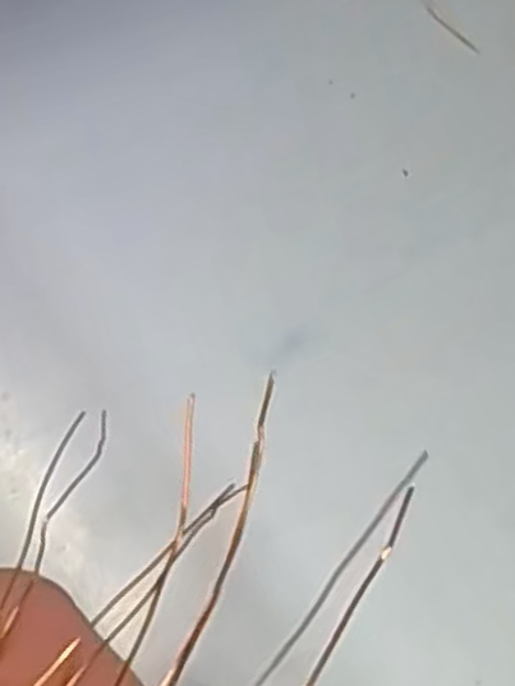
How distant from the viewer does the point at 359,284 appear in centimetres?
25.5

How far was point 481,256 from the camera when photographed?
26.1 cm

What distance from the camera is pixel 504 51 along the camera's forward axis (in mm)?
290

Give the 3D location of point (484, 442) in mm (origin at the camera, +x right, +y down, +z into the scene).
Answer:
(61, 26, 239)

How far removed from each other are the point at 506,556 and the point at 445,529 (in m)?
0.02

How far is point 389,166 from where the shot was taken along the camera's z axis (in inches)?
10.53

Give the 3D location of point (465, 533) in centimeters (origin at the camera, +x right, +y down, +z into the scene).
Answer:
(5.3, 4.7, 22.8)

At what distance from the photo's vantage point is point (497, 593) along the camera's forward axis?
8.85 inches

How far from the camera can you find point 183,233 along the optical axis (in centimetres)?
25.5

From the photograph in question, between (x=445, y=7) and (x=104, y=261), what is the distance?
15.3 centimetres

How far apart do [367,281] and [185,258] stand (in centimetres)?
5.4

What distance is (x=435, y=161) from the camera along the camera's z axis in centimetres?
27.0

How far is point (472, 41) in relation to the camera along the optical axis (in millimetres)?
291

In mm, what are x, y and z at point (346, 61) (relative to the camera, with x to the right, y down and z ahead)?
(30, -94, 282)

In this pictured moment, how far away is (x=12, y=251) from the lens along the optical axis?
0.831ft
